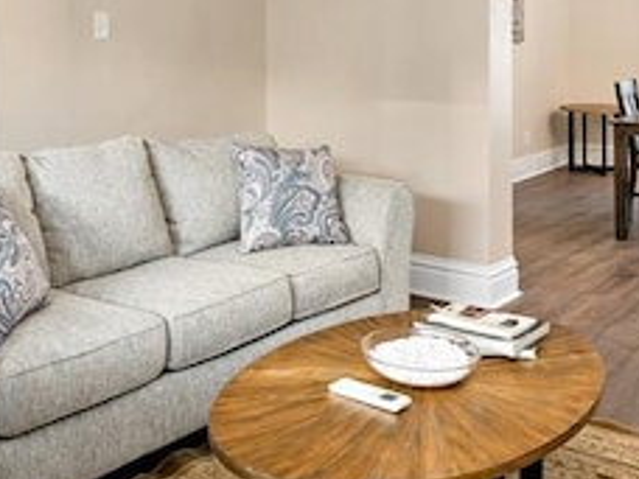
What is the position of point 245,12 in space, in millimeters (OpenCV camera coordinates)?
(-399, -1232, 4640)

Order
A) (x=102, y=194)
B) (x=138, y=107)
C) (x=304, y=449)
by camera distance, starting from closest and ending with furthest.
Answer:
1. (x=304, y=449)
2. (x=102, y=194)
3. (x=138, y=107)

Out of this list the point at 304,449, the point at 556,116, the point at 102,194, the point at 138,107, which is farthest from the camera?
the point at 556,116

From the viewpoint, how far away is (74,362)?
2.37 meters

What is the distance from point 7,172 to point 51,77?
3.15 feet

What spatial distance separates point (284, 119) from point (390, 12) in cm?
89

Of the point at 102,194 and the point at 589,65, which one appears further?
the point at 589,65

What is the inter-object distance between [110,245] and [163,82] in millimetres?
1411

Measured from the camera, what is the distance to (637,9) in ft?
26.5

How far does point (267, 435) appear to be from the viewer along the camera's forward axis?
186 centimetres

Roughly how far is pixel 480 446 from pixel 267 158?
75.6 inches

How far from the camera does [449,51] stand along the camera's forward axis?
4.20m

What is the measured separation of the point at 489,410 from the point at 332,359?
18.0 inches

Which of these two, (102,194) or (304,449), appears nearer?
(304,449)

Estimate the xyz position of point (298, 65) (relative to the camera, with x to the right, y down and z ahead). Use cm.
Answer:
(-11, -96, 472)

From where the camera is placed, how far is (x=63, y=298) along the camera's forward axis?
2.76m

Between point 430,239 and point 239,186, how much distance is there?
1306mm

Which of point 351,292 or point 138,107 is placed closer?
point 351,292

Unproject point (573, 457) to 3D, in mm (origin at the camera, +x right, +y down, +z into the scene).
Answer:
(761, 639, 2714)

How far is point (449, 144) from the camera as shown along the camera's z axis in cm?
429

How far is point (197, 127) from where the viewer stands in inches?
176

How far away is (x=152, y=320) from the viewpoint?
102 inches

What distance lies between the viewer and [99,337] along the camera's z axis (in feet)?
8.08
